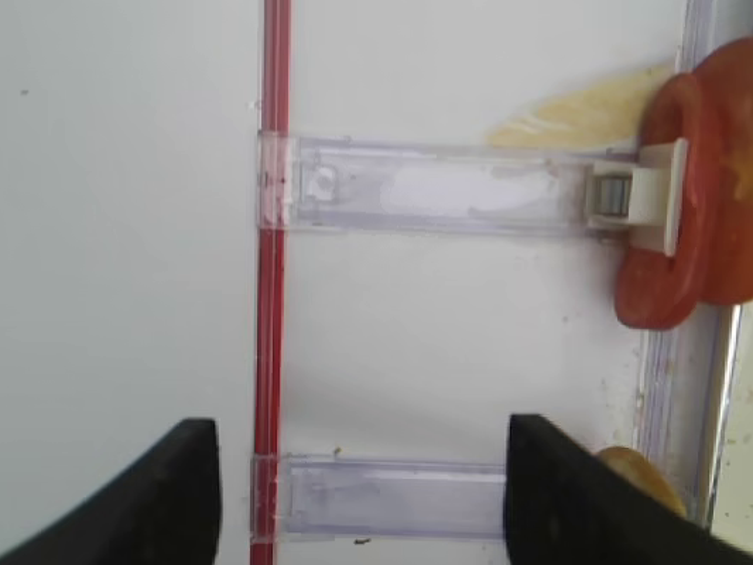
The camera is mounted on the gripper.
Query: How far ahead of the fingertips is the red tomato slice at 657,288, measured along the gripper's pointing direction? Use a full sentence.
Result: In the gripper's forward direction, the gap from the tips to the red tomato slice at 657,288 measures 5.1in.
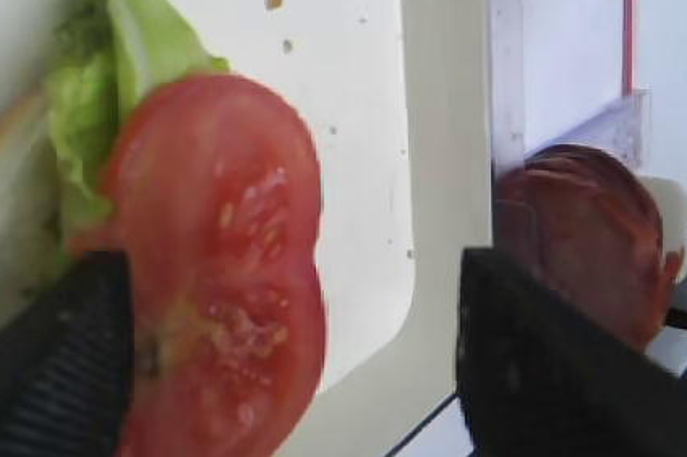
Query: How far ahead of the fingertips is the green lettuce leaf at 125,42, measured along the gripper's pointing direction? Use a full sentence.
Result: In the gripper's forward direction, the gap from the tips to the green lettuce leaf at 125,42 measures 1.3in.
